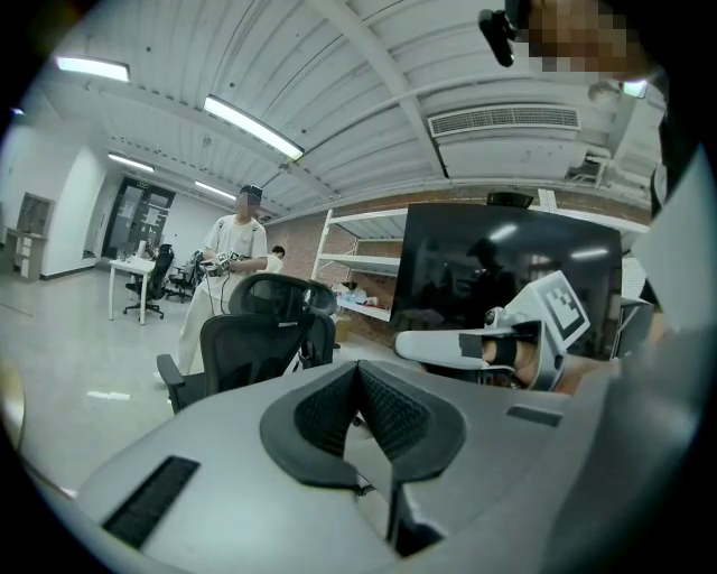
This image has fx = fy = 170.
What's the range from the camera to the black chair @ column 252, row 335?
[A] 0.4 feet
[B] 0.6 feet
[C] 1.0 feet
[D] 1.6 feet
[D] 1.6 feet
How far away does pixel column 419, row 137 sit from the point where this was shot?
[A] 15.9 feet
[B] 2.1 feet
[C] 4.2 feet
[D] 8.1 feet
[C] 4.2 feet
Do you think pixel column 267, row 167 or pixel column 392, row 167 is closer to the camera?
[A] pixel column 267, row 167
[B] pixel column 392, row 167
[B] pixel column 392, row 167
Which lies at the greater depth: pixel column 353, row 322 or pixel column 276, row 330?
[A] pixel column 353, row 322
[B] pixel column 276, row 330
[A] pixel column 353, row 322
